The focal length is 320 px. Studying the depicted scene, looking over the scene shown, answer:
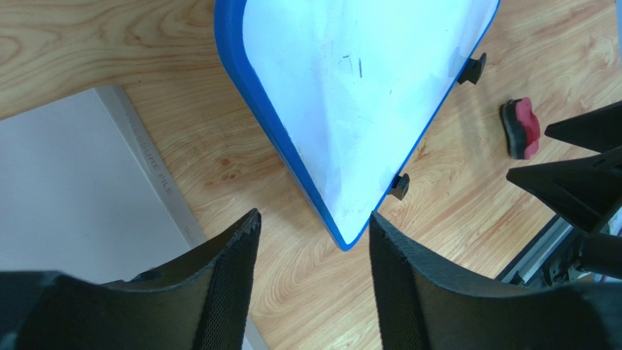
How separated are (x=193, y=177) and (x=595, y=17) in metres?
0.631

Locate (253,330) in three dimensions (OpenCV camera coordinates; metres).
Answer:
(-0.047, 0.115, 0.238)

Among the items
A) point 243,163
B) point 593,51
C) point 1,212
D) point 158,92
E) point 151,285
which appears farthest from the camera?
point 593,51

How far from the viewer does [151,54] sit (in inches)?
7.64

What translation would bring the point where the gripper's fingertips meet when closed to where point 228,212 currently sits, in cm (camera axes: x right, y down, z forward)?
(-6.1, 0.5, 7.6)

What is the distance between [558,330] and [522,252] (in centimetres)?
47.3

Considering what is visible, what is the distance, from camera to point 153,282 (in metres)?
0.067

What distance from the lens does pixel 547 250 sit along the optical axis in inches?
17.80

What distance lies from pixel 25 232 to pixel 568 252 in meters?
0.624

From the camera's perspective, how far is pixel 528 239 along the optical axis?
1.421 feet

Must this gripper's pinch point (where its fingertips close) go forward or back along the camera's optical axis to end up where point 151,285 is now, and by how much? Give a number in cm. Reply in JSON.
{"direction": "back", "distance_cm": 8.4}

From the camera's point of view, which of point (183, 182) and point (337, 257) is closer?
point (183, 182)

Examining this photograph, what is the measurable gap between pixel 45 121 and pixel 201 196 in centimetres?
9.2

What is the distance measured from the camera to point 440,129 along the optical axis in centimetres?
32.8

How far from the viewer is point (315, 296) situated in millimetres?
266

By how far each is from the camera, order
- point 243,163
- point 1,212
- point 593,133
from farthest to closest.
point 593,133
point 243,163
point 1,212

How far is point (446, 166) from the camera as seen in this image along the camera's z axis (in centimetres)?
33.6

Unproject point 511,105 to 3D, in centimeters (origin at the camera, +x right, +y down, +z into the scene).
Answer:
(23.1, -8.6, 36.9)

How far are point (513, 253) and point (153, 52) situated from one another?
464mm

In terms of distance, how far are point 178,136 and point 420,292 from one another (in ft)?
0.595

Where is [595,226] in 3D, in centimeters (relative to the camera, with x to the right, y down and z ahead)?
(22.6, 3.9, 25.1)

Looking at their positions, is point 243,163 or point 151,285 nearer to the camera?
point 151,285

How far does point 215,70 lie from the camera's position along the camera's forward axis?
0.701 feet

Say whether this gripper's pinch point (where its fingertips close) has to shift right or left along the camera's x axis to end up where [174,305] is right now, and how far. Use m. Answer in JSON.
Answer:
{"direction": "left", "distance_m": 0.026}

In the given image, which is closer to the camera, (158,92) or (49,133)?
(49,133)

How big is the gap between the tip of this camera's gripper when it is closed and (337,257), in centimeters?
13.7

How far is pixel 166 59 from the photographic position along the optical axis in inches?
7.80
